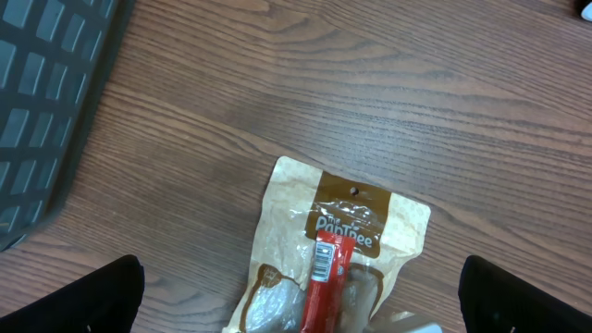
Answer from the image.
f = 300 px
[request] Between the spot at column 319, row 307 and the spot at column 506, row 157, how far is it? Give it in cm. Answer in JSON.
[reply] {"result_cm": 22.7}
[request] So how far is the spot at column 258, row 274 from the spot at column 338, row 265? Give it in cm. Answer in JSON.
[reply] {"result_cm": 7.6}
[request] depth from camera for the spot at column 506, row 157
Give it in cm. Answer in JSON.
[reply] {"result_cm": 28.9}
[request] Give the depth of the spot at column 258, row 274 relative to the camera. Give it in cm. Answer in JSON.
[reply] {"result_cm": 28.1}
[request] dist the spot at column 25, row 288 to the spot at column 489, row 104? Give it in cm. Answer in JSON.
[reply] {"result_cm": 48.6}
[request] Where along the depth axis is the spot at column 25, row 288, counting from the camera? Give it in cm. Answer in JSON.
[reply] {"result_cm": 29.2}
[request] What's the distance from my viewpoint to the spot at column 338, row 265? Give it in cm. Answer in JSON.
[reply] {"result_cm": 25.9}
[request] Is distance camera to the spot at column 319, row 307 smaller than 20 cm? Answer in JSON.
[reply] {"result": false}
